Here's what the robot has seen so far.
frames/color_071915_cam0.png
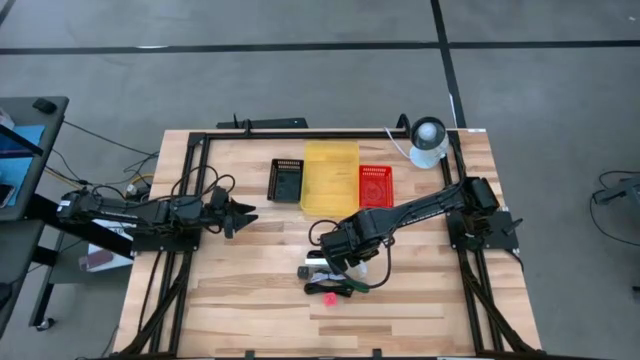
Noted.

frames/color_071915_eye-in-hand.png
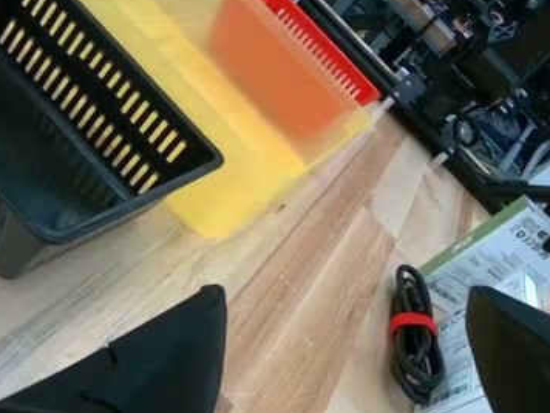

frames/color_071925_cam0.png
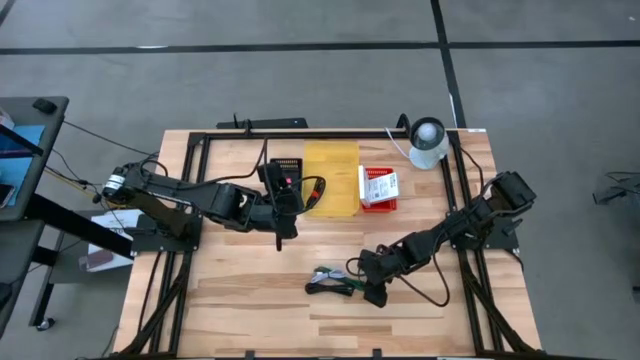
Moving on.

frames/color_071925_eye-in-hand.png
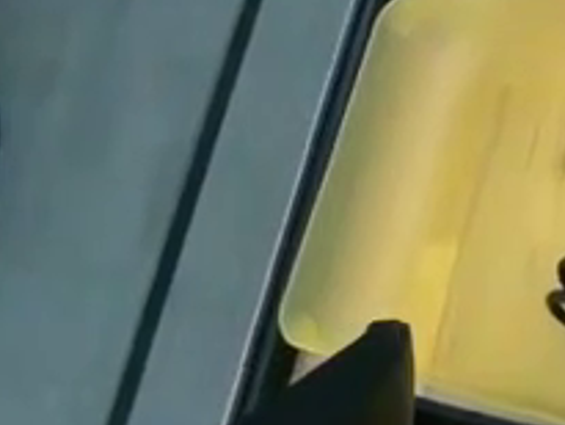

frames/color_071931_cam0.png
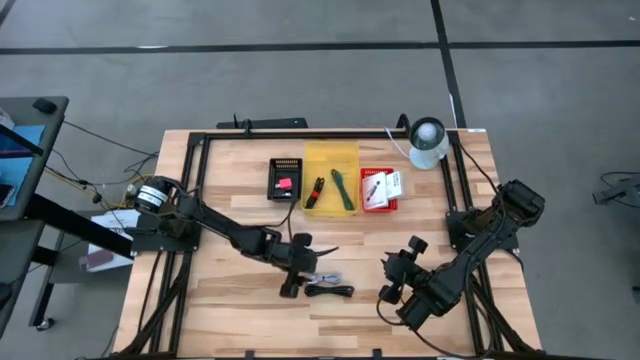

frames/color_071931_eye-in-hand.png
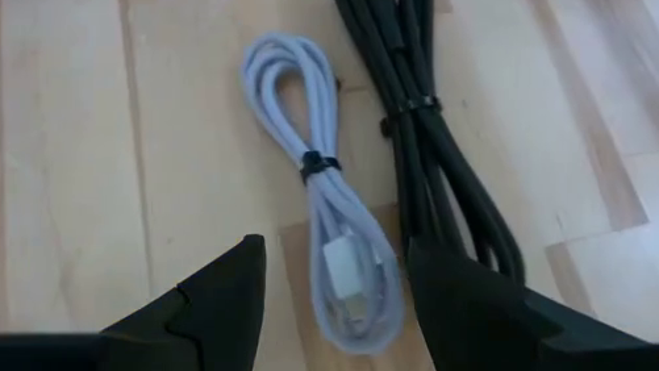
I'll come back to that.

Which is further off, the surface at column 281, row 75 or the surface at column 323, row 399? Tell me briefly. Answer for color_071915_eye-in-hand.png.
The surface at column 281, row 75.
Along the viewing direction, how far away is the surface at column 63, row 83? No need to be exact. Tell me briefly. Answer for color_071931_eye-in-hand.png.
6 inches.
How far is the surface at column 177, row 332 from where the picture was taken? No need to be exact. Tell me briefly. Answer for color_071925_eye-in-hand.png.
81 inches from the camera.
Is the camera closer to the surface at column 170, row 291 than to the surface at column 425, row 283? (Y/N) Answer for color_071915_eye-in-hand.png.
Y
